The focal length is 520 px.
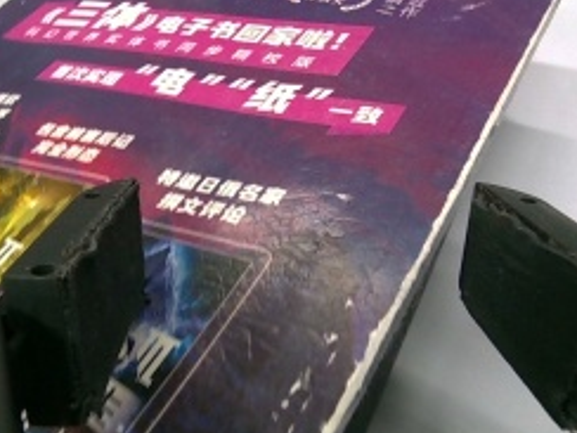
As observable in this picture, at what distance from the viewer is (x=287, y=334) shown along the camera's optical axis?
0.084m

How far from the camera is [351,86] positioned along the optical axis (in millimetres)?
133

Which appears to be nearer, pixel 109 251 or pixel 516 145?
pixel 109 251

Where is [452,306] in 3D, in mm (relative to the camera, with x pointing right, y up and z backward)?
(43, -24, -139)

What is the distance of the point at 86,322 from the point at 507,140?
0.149 metres

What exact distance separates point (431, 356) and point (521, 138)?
0.082m

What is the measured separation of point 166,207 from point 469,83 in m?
0.083

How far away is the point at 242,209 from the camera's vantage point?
0.345ft

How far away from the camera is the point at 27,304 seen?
0.201ft

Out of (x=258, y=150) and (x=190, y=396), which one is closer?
(x=190, y=396)

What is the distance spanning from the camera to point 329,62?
0.133 metres

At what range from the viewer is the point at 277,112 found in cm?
11.8

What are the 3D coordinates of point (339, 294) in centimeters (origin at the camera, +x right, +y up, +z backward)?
(0.8, -1.3, -8.7)

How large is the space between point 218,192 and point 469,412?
0.078 meters

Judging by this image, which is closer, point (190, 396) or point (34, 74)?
point (190, 396)

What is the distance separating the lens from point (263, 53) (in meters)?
0.147

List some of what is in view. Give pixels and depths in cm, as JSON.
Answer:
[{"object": "cover", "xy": [235, 128], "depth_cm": 11.5}]

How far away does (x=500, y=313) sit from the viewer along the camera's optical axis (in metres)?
0.092
